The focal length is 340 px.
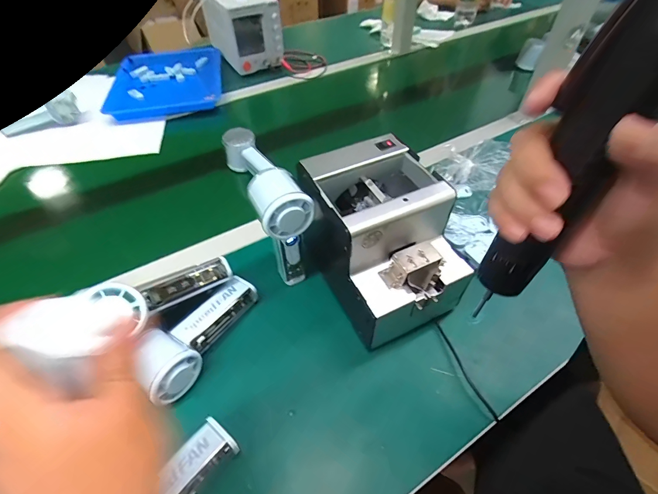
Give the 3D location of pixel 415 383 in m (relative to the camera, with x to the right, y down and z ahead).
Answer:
(0.094, 0.147, 0.366)

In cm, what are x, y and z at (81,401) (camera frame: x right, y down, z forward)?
(-11.0, 6.9, 15.1)

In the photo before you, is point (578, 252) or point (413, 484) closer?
point (578, 252)

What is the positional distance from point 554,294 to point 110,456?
0.43m

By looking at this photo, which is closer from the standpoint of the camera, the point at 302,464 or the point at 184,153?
the point at 302,464

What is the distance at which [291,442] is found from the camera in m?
0.33

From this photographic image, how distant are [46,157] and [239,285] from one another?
531mm

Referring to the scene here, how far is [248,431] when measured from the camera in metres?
0.33

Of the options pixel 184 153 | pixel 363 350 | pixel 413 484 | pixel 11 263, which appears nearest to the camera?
pixel 413 484

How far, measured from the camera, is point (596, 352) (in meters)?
0.27

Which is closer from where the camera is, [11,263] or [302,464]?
[302,464]

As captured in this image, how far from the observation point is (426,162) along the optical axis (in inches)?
24.50

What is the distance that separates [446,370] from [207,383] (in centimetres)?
25.6

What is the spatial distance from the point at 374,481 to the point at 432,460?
58 millimetres

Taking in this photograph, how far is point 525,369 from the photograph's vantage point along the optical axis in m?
0.37

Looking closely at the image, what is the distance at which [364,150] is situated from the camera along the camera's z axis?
1.256ft

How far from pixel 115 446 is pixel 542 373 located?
39.4 cm

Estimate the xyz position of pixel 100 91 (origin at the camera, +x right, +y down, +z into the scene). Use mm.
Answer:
(-511, -348, 758)

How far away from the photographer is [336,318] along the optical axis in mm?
408

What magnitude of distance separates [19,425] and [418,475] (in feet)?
1.01

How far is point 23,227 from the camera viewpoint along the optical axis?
78.6 centimetres

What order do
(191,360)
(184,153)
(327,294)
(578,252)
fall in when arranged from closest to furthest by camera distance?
(578,252)
(191,360)
(327,294)
(184,153)

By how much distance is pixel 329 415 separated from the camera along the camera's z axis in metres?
0.34
